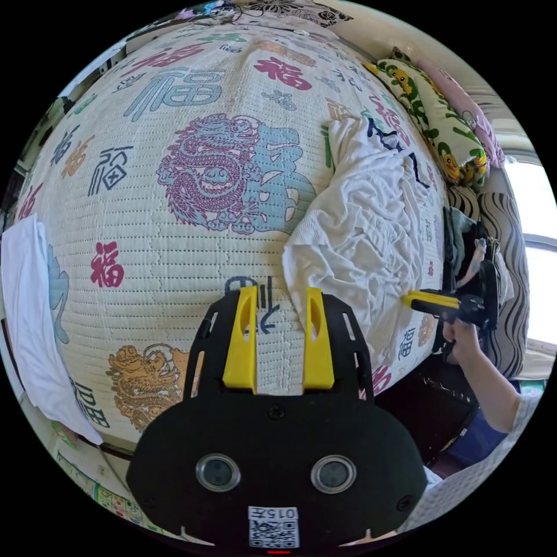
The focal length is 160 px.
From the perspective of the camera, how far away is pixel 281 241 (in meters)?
0.16

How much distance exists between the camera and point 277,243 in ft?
0.51

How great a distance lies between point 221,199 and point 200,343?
0.399 feet

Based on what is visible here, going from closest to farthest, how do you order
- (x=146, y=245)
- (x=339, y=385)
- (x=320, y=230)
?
(x=339, y=385)
(x=146, y=245)
(x=320, y=230)

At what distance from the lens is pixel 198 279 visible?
13.4 cm

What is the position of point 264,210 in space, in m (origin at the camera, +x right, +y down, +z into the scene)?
(-0.015, -0.070, 0.148)

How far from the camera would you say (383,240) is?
0.20 metres

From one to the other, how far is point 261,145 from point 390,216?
21.4 cm

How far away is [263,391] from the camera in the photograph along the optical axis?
0.17 m

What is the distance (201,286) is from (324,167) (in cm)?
19.8

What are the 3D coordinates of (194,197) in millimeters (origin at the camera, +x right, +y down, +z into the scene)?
(-77, -77, 122)

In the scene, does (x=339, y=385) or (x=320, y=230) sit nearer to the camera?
(x=339, y=385)

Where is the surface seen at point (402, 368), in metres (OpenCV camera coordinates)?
(0.308, 0.211, 0.303)

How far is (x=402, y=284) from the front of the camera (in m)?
0.24

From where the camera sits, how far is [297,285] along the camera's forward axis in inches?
6.68

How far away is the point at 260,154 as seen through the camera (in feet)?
0.46

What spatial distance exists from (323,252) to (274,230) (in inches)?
2.32

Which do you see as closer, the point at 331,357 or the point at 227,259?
the point at 331,357

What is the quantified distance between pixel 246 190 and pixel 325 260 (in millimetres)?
109

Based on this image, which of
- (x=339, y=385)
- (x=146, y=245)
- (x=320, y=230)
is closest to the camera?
(x=339, y=385)

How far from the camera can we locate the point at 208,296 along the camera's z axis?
0.458 feet

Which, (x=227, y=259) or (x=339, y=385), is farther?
(x=227, y=259)

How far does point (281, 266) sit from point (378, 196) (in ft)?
0.61
